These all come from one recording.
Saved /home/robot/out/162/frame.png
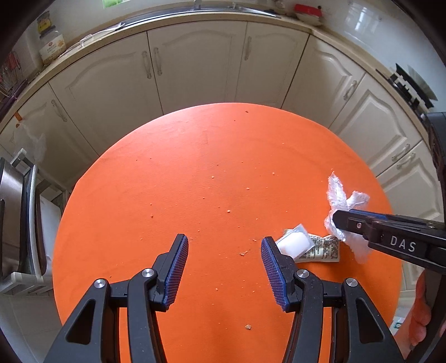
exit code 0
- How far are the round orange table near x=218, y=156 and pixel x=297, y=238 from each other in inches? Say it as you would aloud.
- Six inches
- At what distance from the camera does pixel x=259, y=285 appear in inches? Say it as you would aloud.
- Seven inches
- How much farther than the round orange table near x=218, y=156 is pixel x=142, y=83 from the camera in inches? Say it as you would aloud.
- Fourteen inches
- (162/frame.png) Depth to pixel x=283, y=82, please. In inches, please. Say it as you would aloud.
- Thirty-six inches
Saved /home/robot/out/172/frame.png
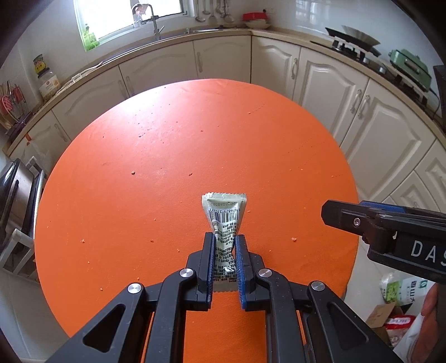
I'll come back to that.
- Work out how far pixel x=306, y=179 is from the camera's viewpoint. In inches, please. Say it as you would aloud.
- Nine inches
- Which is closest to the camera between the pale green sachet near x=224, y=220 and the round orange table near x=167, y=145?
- The pale green sachet
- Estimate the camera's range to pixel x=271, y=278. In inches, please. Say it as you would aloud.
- Three inches
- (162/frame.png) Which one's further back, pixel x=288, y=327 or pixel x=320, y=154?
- Pixel x=320, y=154
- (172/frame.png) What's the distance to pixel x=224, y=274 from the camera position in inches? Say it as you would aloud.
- Four inches
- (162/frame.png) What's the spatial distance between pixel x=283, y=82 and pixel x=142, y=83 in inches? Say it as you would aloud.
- Thirty-four inches
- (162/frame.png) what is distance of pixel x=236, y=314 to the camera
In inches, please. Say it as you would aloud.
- Six inches
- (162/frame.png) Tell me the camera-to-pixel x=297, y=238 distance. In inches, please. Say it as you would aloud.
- Seven inches
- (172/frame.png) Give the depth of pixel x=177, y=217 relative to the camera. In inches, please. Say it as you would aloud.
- Eight inches
